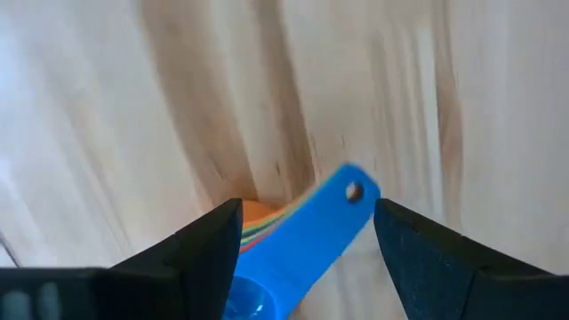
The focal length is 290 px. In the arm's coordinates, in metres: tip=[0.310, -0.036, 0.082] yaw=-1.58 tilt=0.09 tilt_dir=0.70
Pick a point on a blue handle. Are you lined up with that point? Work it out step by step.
Blue handle: pixel (342, 200)
Going straight down, the gripper lands at: (309, 151)
Gap right in the picture ≈ 0.016 m
Gap up in the picture ≈ -0.009 m
Picture right, in the arm's axes = (cos(yaw), sin(yaw)) = (cos(-1.58), sin(-1.58)) = (-0.009, -1.000)
Picture up, in the arm's axes = (-sin(yaw), cos(yaw)) = (1.000, -0.009)
Move = gap right × picture right + gap up × picture up = 0.016 × (-0.009, -1.000) + (-0.009) × (1.000, -0.009) = (-0.009, -0.016) m
Target = tip + move = (0.310, -0.036) + (-0.009, -0.016) = (0.301, -0.052) m
Length of the move = √((-0.009)² + (-0.016)²) = 0.018 m
Lined up (within 0.02 m)? 0.018 < 0.02, so yes
